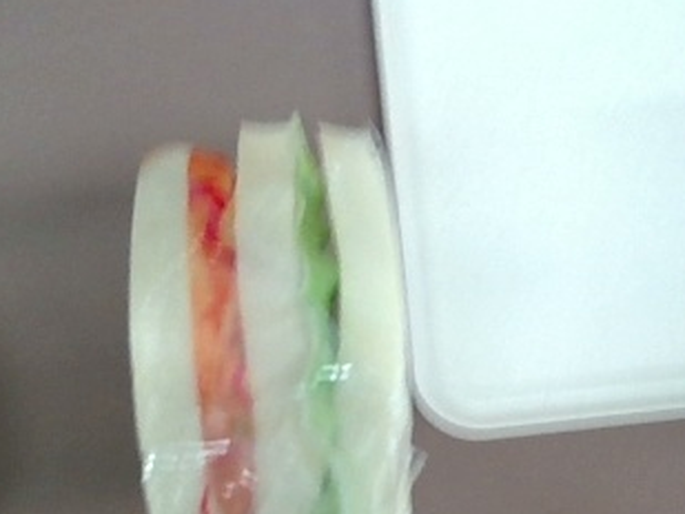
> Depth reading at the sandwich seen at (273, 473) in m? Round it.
about 0.13 m
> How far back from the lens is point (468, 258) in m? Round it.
about 0.40 m
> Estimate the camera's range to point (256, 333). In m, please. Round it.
about 0.14 m
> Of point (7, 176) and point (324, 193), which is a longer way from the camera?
point (7, 176)
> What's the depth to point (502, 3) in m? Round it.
about 0.37 m
